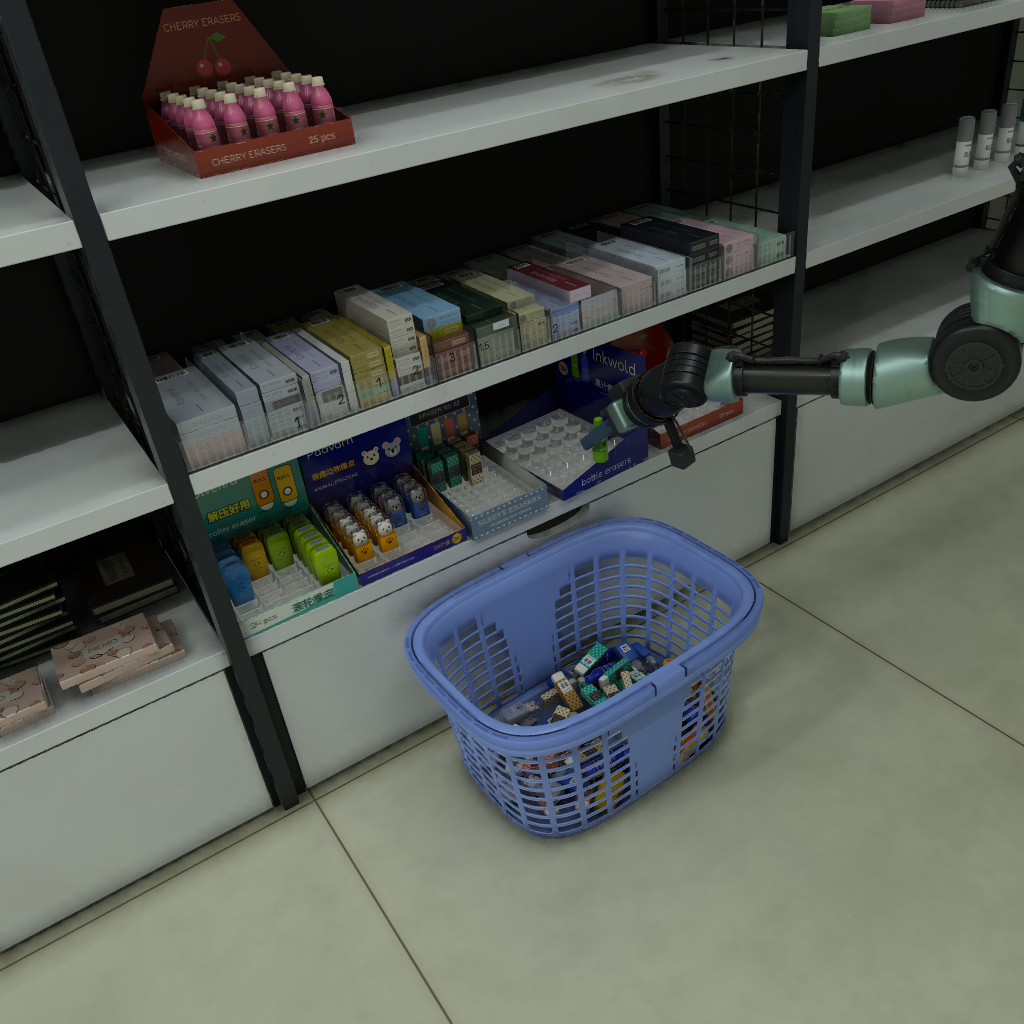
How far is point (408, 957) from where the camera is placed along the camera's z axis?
3.478 ft

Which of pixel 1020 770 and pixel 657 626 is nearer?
pixel 1020 770

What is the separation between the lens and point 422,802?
124.7 centimetres

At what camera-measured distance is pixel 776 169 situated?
67.59 inches

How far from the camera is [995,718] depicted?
4.145ft

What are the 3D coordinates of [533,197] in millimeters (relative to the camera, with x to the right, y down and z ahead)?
(34, -495, 1457)

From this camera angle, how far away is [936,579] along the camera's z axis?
1.524m

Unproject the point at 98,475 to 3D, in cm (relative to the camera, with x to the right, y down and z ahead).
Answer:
(-45.3, -4.0, 101.3)

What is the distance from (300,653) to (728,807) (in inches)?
22.95

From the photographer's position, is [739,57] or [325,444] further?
[739,57]

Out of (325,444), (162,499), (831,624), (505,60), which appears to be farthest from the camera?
(831,624)

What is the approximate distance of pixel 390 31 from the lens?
1.233 metres

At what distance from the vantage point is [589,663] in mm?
1390

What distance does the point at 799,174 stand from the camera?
4.293 feet

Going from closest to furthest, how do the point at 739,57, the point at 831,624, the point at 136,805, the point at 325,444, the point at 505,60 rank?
the point at 325,444, the point at 136,805, the point at 739,57, the point at 505,60, the point at 831,624

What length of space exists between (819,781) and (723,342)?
77.0cm

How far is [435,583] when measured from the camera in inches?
49.52

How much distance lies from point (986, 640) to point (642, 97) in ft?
3.057

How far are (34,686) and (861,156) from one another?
1706mm

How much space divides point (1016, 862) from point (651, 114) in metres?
1.201

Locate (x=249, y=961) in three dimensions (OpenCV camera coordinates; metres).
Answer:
(-0.306, 0.524, 1.077)

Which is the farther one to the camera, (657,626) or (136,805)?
(657,626)

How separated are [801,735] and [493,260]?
0.829 m
